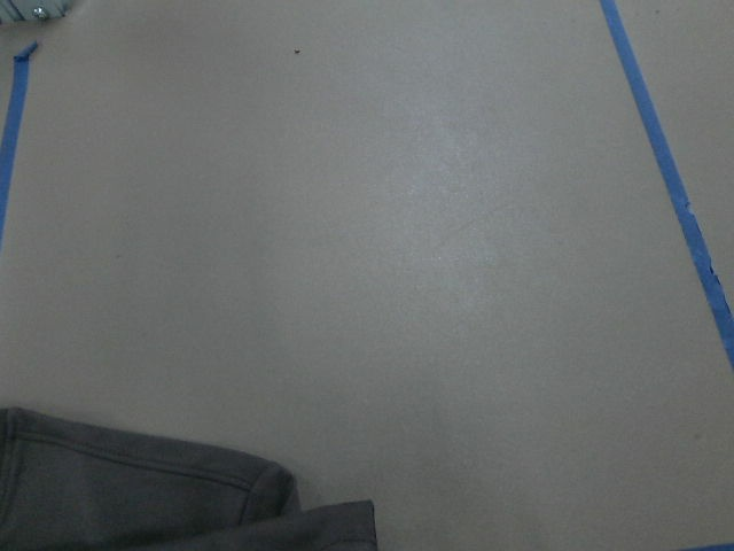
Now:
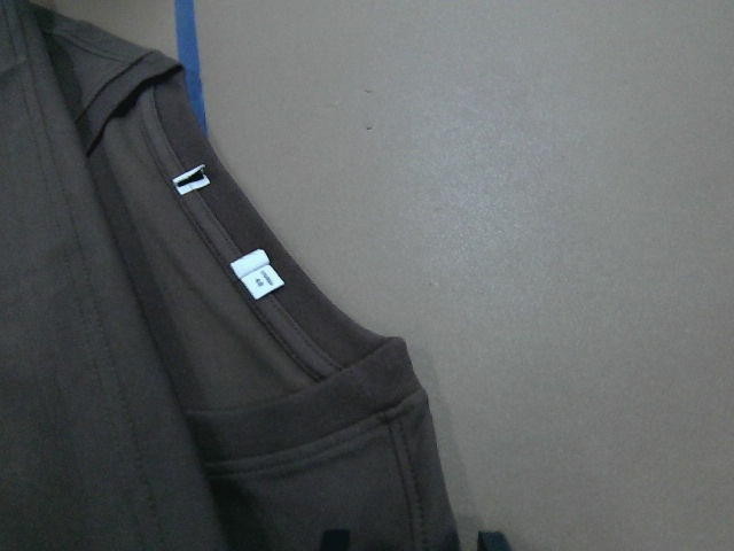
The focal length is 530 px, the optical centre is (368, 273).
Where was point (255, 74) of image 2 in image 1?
[52, 193]
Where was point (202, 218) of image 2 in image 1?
out of view
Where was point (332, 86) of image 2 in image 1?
[105, 214]
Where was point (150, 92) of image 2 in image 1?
out of view
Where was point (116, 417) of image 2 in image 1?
out of view
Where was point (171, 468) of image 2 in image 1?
out of view
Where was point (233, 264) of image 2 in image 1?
out of view
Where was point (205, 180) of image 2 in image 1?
out of view
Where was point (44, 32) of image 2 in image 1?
out of view
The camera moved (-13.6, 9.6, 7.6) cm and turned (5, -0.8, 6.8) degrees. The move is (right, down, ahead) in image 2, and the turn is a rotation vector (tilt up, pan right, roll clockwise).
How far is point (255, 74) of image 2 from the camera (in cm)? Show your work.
Match in image 1: (52, 193)
Lens distortion: small
With the camera's turn undone = (52, 193) rotated by (-5, 0.8, -6.8) degrees = (59, 277)
Parallax in y = 277 - 74 = 203 px
Pixels from centre = 277 - 273 = 4 px
Depth = (focal length × move down - pixels from centre × move ahead) / parallax = (530 × 9.6 - 4 × 7.6) / 203 = (5088 - 30.4) / 203 = 5057.6 / 203 = 24.9 cm
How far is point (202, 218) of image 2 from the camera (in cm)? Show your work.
Match in image 1: out of view, so can't triangulate
Estimated depth ≈ 21.3 cm
